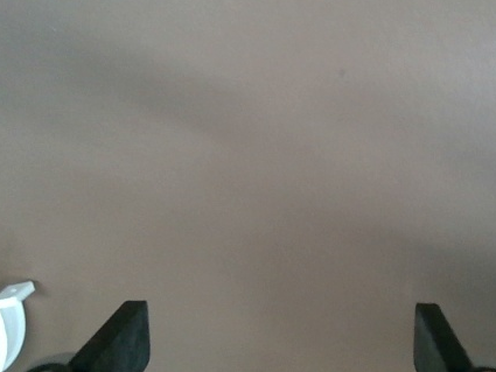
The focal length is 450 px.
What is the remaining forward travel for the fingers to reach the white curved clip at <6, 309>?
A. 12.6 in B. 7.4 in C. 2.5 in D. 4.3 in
B
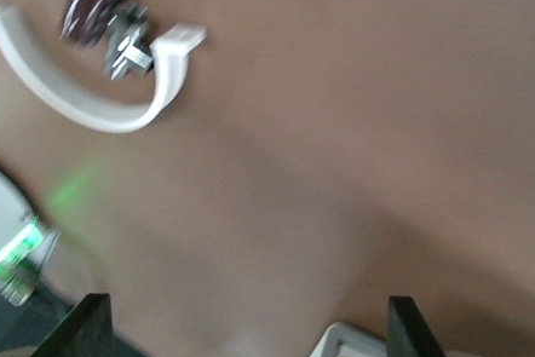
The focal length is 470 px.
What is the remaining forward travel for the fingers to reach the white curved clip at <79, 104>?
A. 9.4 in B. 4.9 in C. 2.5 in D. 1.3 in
A
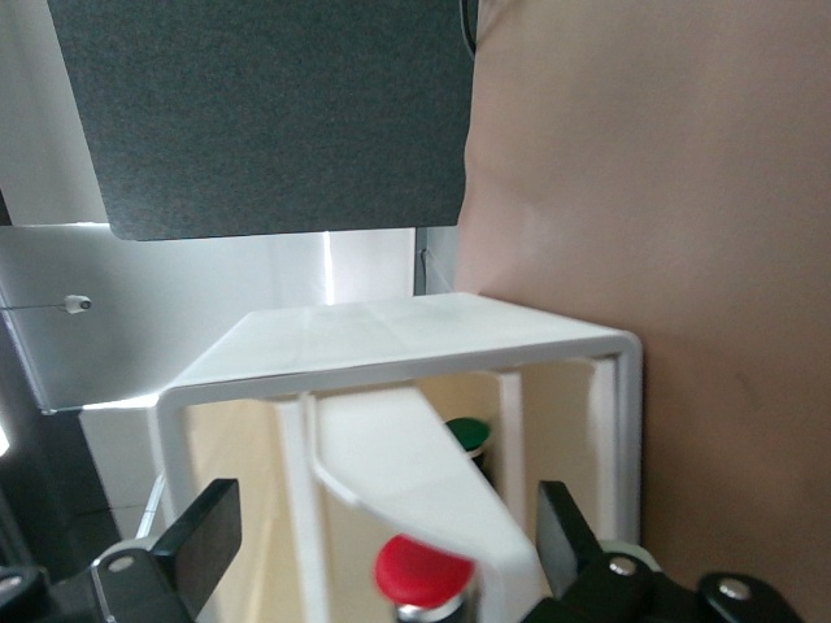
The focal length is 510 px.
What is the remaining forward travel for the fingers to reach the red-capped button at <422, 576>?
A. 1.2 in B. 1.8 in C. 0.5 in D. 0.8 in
A
